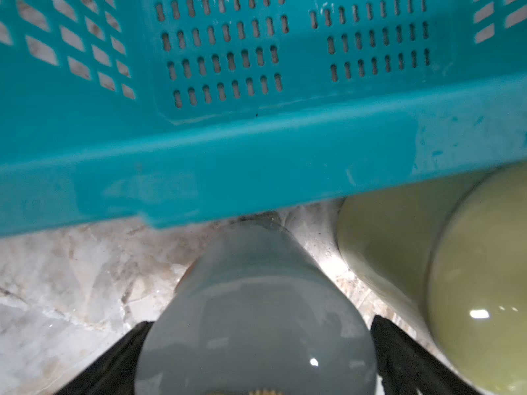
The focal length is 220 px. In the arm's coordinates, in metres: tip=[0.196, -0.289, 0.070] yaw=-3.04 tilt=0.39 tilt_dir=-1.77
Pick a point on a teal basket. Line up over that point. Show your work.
Teal basket: pixel (175, 111)
Going straight down, the gripper lands at: (255, 273)
Gap right in the picture ≈ -0.047 m
Gap up in the picture ≈ 0.098 m
Picture right, in the arm's axes = (cos(yaw), sin(yaw)) = (cos(-3.04), sin(-3.04)) = (-0.995, -0.101)
Picture up, in the arm's axes = (-sin(yaw), cos(yaw)) = (0.101, -0.995)
Move = gap right * picture right + gap up * picture up = -0.047 * (-0.995, -0.101) + 0.098 * (0.101, -0.995) = (0.057, -0.093) m
New position = tip + move = (0.196, -0.289) + (0.057, -0.093) = (0.253, -0.382) m
Distance to move = sqrt(0.057^2 + (-0.093)^2) = 0.109 m
Already lined up (within 0.02 m)? 0.109 >= 0.02, so no
